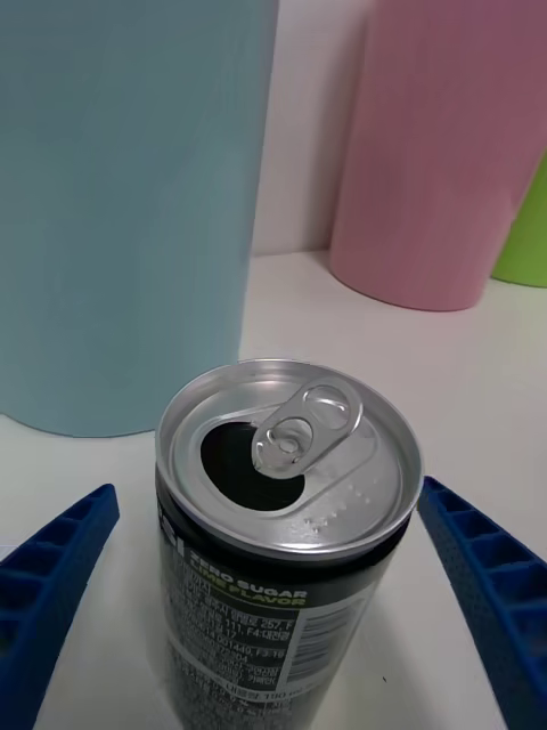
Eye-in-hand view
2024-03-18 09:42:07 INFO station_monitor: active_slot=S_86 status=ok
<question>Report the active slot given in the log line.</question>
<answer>S_86</answer>
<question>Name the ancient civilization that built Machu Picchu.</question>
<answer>The Inca</answer>
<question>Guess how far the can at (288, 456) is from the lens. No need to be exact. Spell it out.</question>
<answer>Nine centimetres.</answer>
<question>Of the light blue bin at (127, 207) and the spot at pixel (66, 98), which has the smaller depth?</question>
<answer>The spot at pixel (66, 98).</answer>
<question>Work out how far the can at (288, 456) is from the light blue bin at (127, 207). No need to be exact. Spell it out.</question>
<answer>Twelve centimetres.</answer>
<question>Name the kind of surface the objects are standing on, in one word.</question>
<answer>Tabletop</answer>
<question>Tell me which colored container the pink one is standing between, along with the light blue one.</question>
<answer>The pink container is between the light blue one and the green one.</answer>
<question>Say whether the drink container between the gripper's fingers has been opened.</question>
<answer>Yes, it has.</answer>
